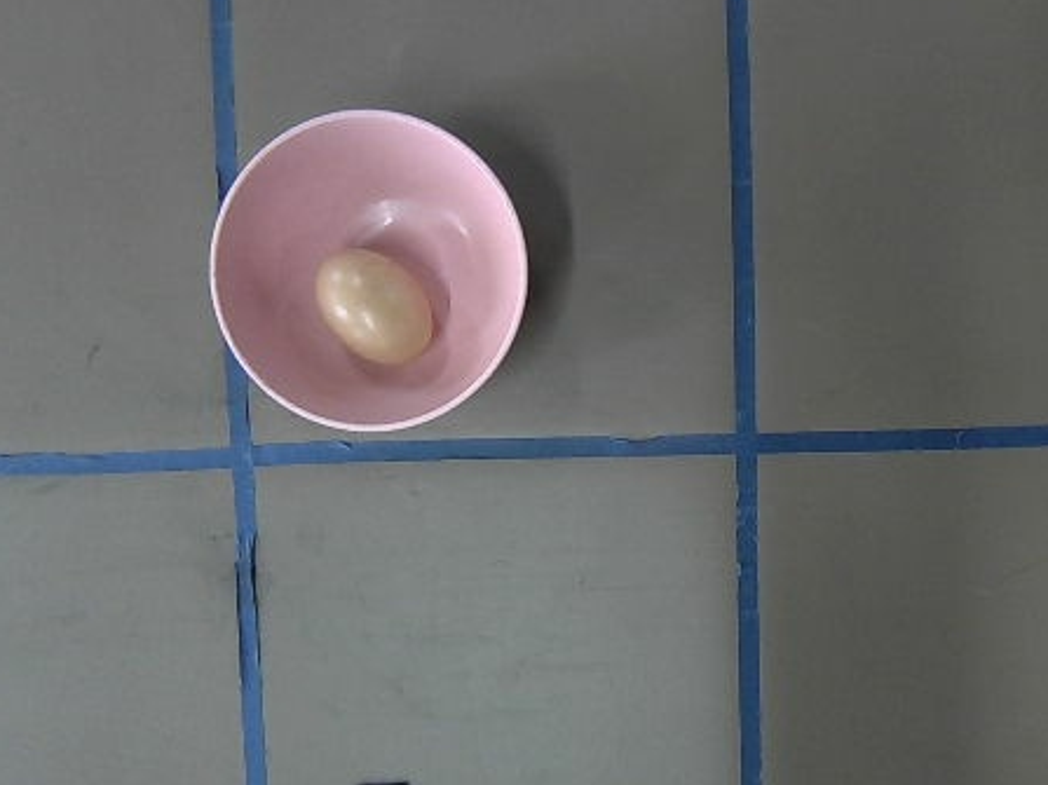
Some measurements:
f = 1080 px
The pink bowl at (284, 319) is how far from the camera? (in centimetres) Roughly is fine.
49 centimetres
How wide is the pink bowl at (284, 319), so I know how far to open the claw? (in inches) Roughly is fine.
5 inches
